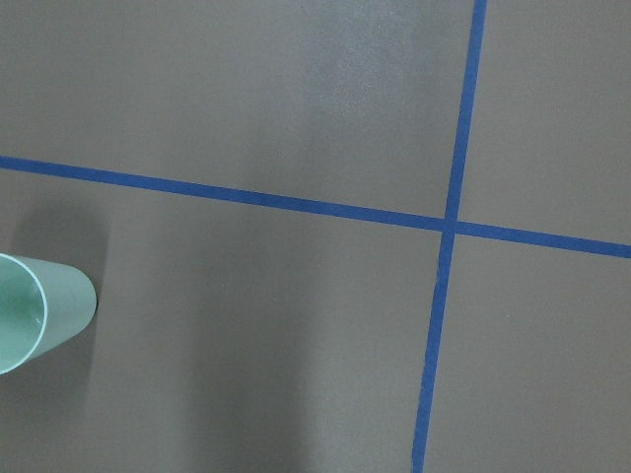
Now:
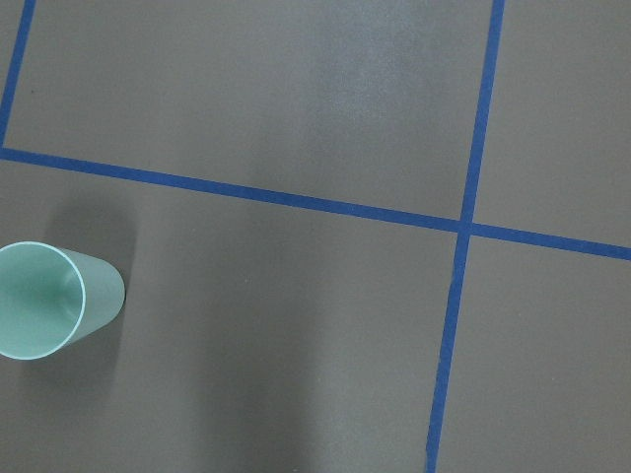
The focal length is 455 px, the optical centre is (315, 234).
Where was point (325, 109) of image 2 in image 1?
[303, 105]
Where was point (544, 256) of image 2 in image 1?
[532, 254]
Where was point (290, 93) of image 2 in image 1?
[265, 88]
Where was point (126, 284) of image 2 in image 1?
[98, 291]
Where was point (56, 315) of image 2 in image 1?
[25, 326]
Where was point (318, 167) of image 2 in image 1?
[296, 165]
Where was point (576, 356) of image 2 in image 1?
[565, 357]
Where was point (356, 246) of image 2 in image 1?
[337, 248]
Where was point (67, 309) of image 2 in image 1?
[37, 320]
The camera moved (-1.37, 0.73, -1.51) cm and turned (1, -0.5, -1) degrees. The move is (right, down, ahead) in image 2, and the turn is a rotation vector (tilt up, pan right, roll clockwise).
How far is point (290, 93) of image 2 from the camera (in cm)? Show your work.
In image 1: (265, 88)
Lens distortion: small
Corrected for the turn = (265, 88) rotated by (-1, 0.5, 1) degrees = (272, 96)
Parallax in x = 272 - 290 = -18 px
Pixels from centre = 272 - 315 = -43 px
Depth = (focal length * move right - pixels from centre * move ahead) / parallax = (455 * (-1.37) - (-43) * (-1.51)) / (-18) = (-623.35 - 64.93) / (-18) = -688.28 / (-18) = 38.2 cm
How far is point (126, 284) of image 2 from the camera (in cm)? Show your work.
In image 1: (98, 291)
Lens distortion: small
Corrected for the turn = (98, 291) rotated by (-1, 0.5, 1) degrees = (101, 295)
Parallax in x = 101 - 126 = -25 px
Pixels from centre = 101 - 315 = -214 px
Depth = (focal length * move right - pixels from centre * move ahead) / parallax = (455 * (-1.37) - (-214) * (-1.51)) / (-25) = (-623.35 - 323.14) / (-25) = -946.49 / (-25) = 37.9 cm
